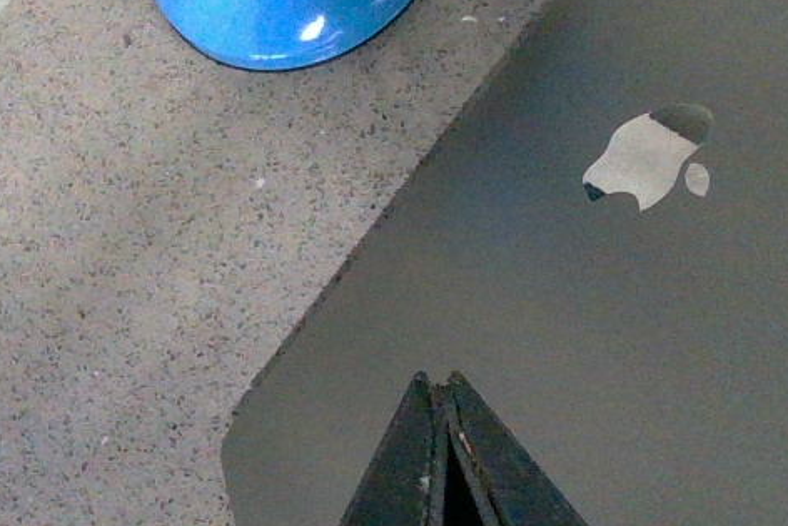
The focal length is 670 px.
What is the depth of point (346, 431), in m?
0.241
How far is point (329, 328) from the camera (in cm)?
25.2
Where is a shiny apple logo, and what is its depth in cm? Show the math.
Location: (650, 156)
Endpoints: (583, 176), (698, 147)
Span in pixels = √((698 − 583)² + (176 − 147)²) = 119 px
Real span ≈ 3.9 cm
Depth = focal length × real span ÷ span in pixels = 670 × 3.9 ÷ 119 = 22.0 cm
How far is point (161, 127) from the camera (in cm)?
29.5
